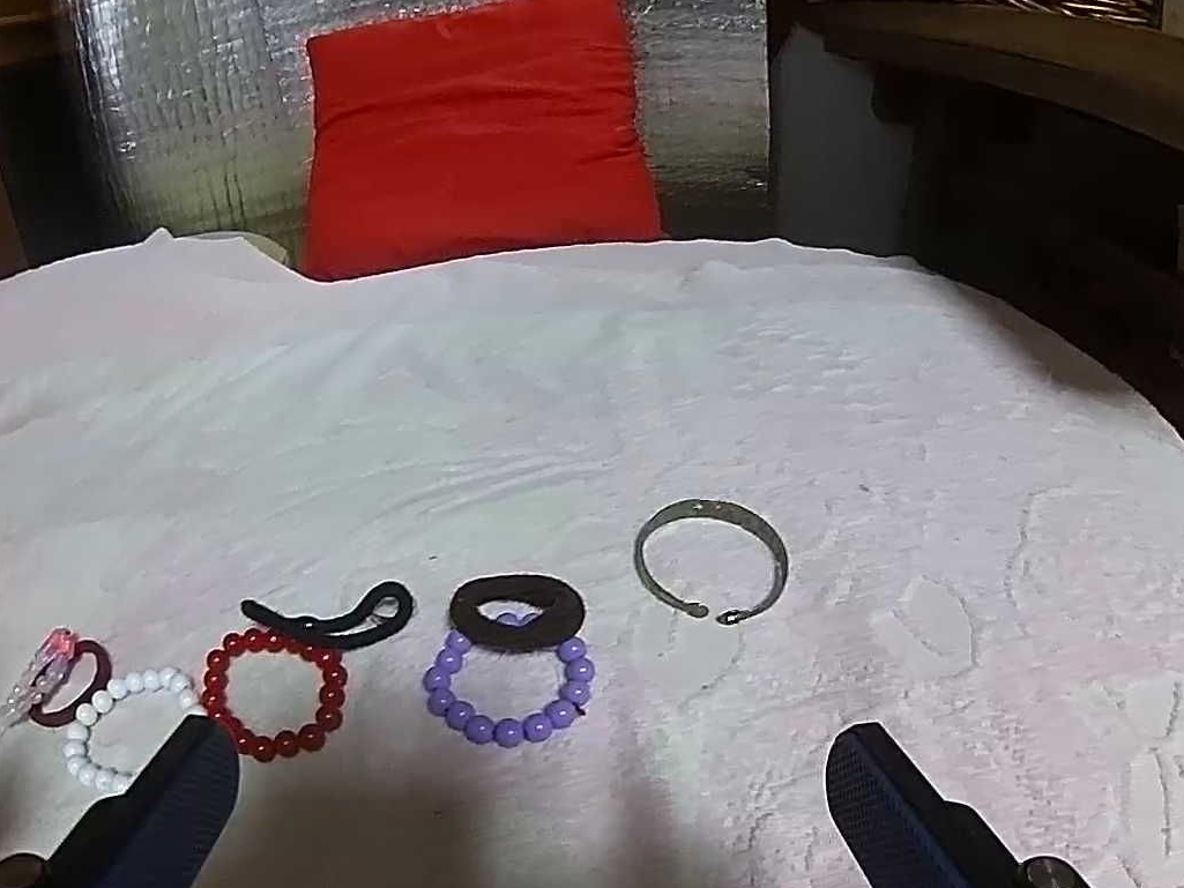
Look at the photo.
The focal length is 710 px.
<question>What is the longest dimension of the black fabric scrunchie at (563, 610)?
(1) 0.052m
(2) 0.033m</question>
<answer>1</answer>
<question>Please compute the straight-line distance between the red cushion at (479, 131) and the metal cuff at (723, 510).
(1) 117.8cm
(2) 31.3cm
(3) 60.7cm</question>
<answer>3</answer>
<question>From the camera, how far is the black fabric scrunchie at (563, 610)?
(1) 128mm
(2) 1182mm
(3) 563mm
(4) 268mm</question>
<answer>4</answer>
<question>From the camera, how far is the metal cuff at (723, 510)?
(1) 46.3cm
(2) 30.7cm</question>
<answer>2</answer>
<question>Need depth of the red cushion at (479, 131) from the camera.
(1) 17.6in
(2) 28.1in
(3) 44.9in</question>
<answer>2</answer>
